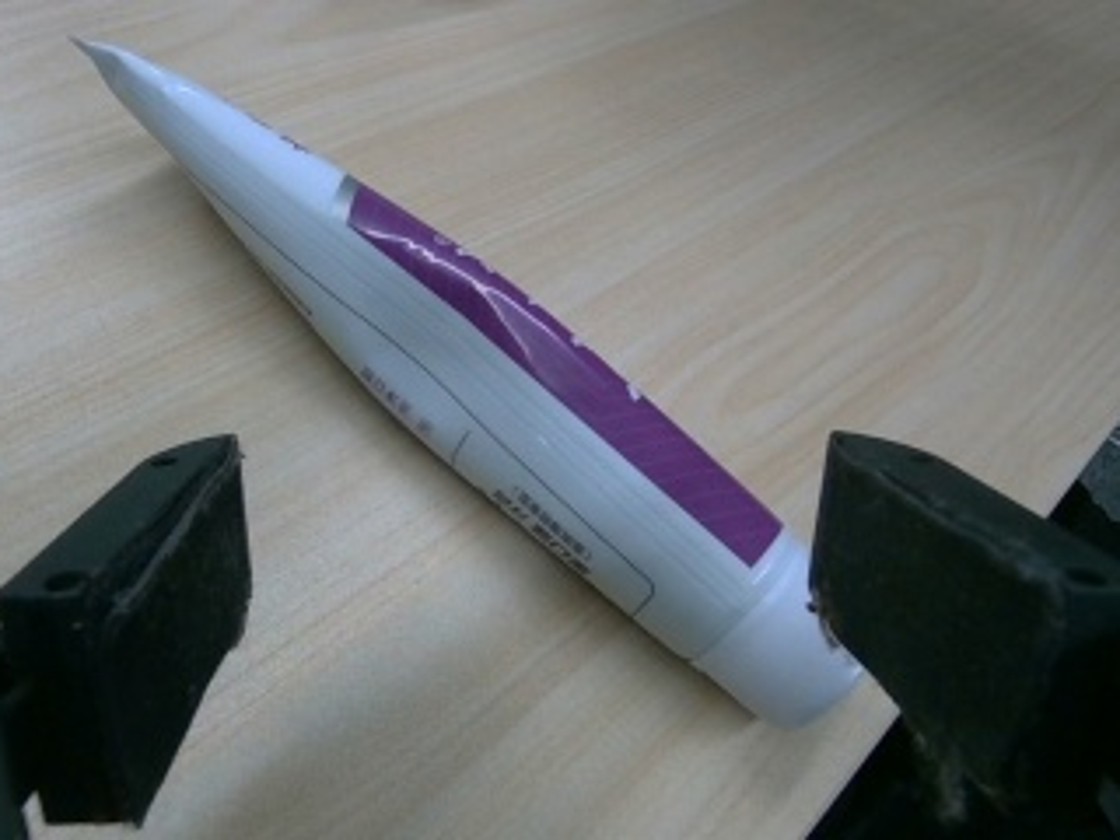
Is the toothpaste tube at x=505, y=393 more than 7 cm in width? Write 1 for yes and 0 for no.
0
